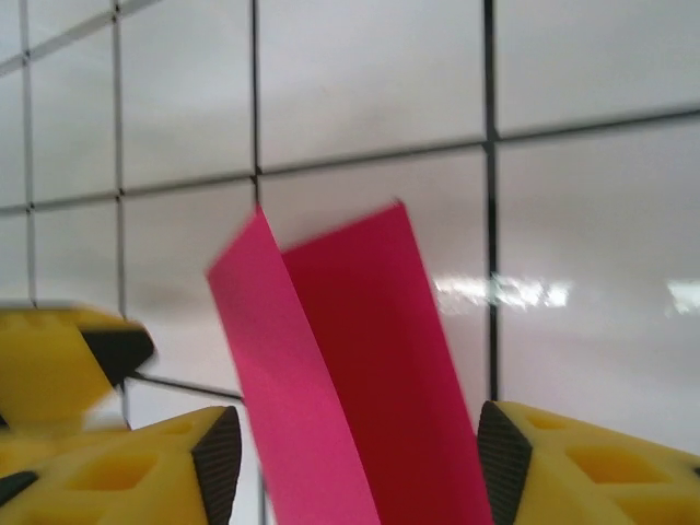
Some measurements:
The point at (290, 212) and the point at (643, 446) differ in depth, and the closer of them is the point at (643, 446).
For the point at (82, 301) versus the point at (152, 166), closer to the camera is the point at (152, 166).
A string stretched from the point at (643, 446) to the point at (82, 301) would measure 28.3 cm.
